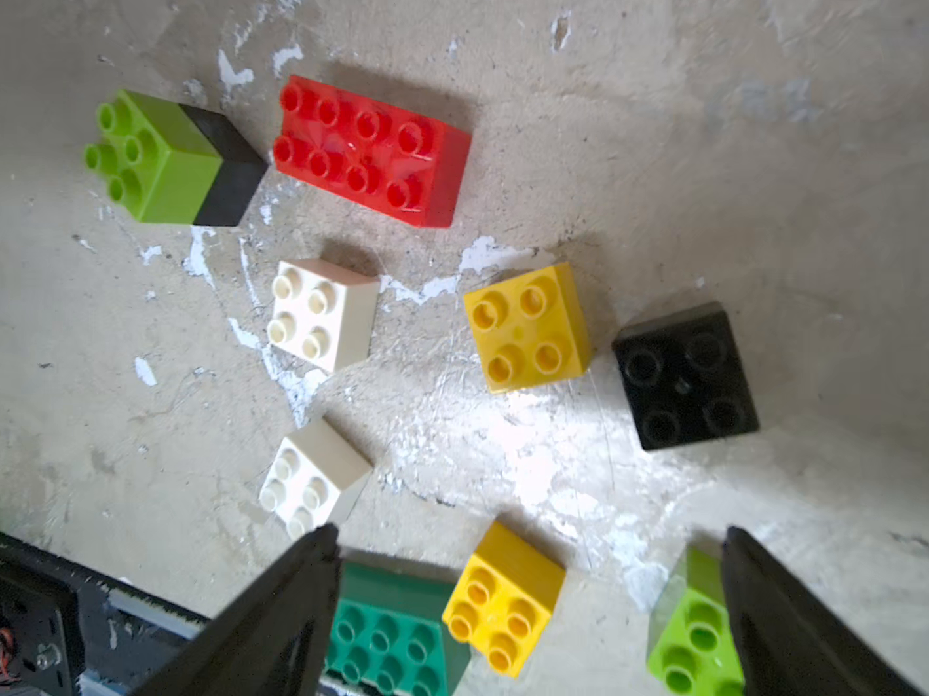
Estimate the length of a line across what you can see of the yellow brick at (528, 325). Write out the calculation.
True size ≈ 3.1 cm
Opposite edges: (515, 278), (544, 383)
Size in pixels = √((544 − 515)² + (383 − 278)²) = 109 px
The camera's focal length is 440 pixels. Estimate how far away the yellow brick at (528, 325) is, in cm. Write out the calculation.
Distance from the camera = focal length × true size ÷ size in pixels = 440 × 3.1 ÷ 109 = 12.5 cm
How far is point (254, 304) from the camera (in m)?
0.20
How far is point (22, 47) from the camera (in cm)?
23.3
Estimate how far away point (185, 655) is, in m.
0.06
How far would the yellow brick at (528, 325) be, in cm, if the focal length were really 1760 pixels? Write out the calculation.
Distance from the camera = focal length × true size ÷ size in pixels = 1760 × 3.1 ÷ 109 = 50.1 cm
